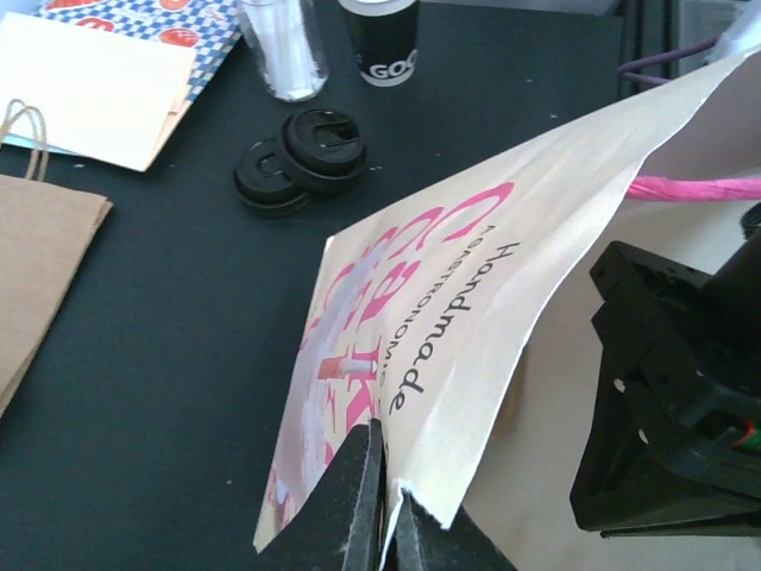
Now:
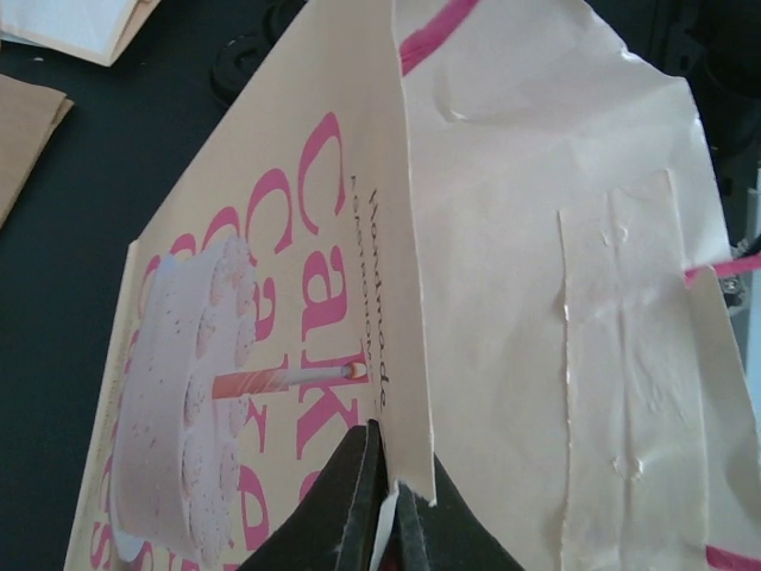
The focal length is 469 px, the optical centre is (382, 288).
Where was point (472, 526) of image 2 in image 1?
on the gripper
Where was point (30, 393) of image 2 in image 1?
[84, 474]
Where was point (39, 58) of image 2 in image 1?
[80, 165]
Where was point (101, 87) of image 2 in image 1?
[135, 188]
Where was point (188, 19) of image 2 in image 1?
[210, 124]
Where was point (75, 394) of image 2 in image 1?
[126, 473]
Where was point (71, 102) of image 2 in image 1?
[111, 204]
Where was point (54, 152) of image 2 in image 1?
[95, 249]
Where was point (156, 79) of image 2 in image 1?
[184, 179]
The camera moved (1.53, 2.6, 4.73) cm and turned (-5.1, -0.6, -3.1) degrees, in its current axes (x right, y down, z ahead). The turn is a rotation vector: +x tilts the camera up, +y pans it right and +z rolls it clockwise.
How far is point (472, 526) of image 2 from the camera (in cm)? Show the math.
In image 1: it moves with the camera, so can't triangulate
Estimated depth ≈ 5.7 cm
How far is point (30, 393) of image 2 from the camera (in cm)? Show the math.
In image 1: (84, 474)
Lens distortion: small
With the camera's turn undone = (84, 474) rotated by (5.1, 0.6, 3.1) degrees = (91, 411)
Shift in x = 91 - 30 = 61 px
Pixels from centre = 91 - 382 = -291 px
Depth = (focal length * move right - pixels from centre * move ahead) / shift = (469 * 1.53 - (-291) * 4.73) / 61 = (717.57 - (-1376.43)) / 61 = 2094 / 61 = 34.3 cm
